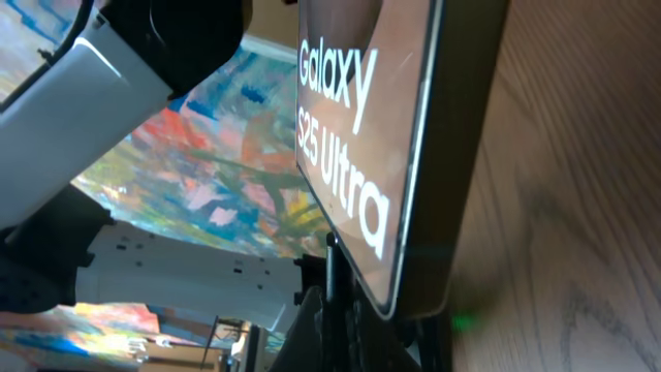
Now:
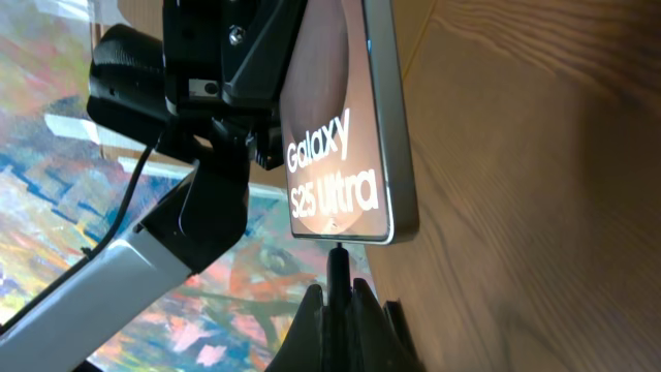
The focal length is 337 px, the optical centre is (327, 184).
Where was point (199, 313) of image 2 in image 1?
[212, 177]
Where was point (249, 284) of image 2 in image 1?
[261, 155]
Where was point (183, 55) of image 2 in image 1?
moved
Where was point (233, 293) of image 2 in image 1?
[245, 162]
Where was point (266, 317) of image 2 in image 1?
[276, 188]
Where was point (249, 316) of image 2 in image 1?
[259, 186]
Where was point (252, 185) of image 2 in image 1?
[269, 44]
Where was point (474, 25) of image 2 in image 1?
out of view
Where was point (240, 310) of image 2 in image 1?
[250, 179]
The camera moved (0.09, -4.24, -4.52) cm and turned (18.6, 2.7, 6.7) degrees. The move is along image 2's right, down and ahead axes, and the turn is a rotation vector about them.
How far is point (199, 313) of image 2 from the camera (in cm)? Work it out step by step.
In image 1: (212, 177)
Lens distortion: small
With the camera's turn undone = (212, 177) rotated by (-18.6, -2.7, -6.7) degrees = (194, 306)
Shift in y = 306 - 313 = -7 px, too small to triangulate
Estimated depth ≈ 110.5 cm
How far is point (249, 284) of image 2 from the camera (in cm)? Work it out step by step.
In image 1: (261, 155)
Lens distortion: small
With the camera's turn undone = (261, 155) rotated by (-18.6, -2.7, -6.7) degrees = (246, 275)
Shift in y = 275 - 284 = -9 px, too small to triangulate
Estimated depth ≈ 104.4 cm
